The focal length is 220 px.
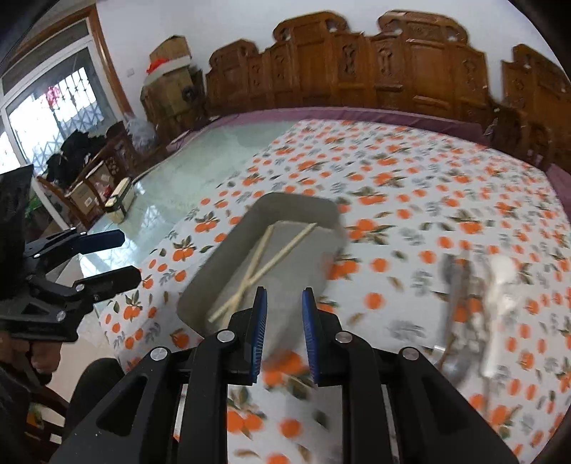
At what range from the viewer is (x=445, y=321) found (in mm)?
176

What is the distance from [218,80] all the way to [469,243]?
2.014m

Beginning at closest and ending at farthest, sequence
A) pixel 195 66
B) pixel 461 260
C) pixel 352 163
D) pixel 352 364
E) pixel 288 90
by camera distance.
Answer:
pixel 352 364 → pixel 461 260 → pixel 352 163 → pixel 288 90 → pixel 195 66

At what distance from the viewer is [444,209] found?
277mm

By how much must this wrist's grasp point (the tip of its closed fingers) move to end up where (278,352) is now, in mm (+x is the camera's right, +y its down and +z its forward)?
(-7, 78, 76)

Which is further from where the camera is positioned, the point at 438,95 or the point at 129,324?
the point at 438,95

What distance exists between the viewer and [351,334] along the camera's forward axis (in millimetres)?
80

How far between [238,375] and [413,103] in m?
1.306

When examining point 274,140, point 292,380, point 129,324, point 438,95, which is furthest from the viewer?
point 438,95

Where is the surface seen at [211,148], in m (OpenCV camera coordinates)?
(-0.258, -0.328, 0.704)

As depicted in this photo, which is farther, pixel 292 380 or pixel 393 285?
pixel 393 285

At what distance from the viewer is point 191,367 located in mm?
61

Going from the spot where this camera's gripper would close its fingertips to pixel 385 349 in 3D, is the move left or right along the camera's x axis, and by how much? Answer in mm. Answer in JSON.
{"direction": "right", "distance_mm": 98}

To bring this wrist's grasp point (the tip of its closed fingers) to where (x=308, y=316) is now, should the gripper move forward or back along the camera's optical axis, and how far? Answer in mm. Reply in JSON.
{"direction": "back", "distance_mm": 34}

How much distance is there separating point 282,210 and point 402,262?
17.9cm

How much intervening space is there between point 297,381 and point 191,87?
1.991 m

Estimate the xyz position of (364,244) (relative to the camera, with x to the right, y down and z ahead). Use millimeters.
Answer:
(104, 4, 274)

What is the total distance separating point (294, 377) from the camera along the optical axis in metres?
0.185

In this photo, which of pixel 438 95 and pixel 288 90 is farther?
pixel 288 90

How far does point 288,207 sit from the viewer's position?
0.309 meters

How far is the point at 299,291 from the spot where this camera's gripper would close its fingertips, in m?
0.123

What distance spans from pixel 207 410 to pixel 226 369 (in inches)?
0.77

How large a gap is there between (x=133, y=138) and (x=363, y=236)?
79.01 inches

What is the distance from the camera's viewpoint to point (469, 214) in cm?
25.6

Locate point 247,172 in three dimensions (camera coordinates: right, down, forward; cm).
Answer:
(-8.6, -15.9, 48.6)

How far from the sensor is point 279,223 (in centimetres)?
33.1

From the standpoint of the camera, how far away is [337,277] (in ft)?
0.824
